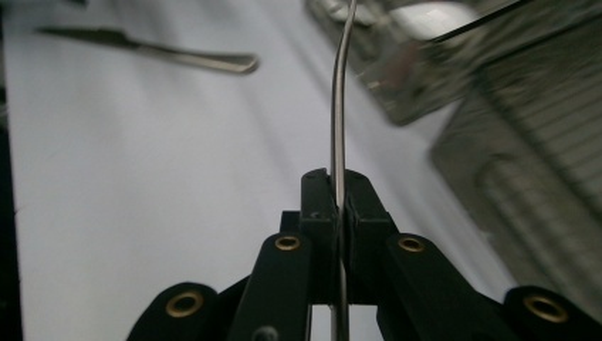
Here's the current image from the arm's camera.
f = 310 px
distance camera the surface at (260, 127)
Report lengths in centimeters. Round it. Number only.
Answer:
23
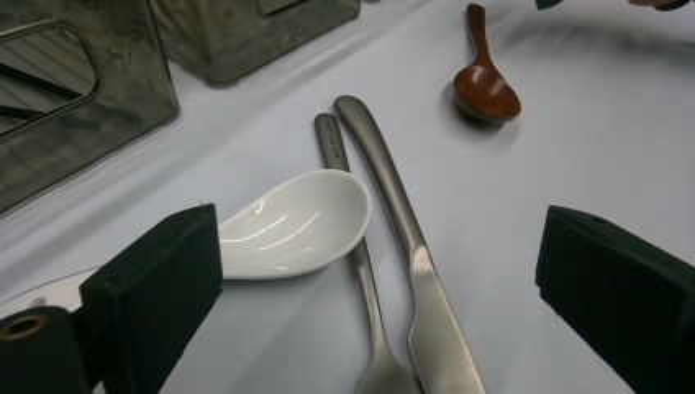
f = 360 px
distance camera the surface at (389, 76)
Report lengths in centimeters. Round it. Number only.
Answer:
24
